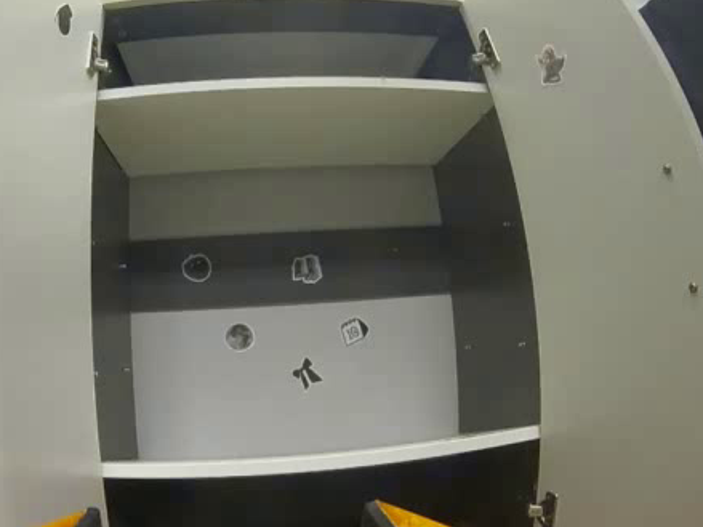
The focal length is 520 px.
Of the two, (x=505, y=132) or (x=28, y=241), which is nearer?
(x=28, y=241)

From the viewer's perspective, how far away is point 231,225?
0.71m

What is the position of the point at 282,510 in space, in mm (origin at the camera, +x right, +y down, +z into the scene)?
(-80, 379, 618)

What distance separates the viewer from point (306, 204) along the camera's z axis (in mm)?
743

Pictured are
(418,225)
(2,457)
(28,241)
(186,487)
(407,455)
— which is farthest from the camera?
(418,225)

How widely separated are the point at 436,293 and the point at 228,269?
31.1 cm

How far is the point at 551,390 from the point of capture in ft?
1.54

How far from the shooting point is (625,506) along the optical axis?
0.34 m

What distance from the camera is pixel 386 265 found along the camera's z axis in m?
0.76

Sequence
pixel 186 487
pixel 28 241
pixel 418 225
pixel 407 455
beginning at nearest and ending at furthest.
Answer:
pixel 28 241 < pixel 407 455 < pixel 186 487 < pixel 418 225

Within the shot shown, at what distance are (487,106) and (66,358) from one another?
575mm

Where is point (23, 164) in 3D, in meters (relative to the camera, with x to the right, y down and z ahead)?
(-0.234, -0.087, 0.311)

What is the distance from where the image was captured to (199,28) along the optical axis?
61.6cm

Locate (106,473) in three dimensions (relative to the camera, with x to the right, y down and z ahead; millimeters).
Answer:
(-224, 227, 405)

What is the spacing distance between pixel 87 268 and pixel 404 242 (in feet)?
1.53

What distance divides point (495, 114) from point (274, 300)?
41.0 cm

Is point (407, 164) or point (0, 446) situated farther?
point (407, 164)

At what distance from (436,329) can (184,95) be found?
50.6 cm

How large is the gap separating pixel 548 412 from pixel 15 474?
469mm

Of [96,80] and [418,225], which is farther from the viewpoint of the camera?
[418,225]

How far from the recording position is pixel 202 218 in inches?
27.74

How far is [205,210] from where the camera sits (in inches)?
27.87

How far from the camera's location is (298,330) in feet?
2.33
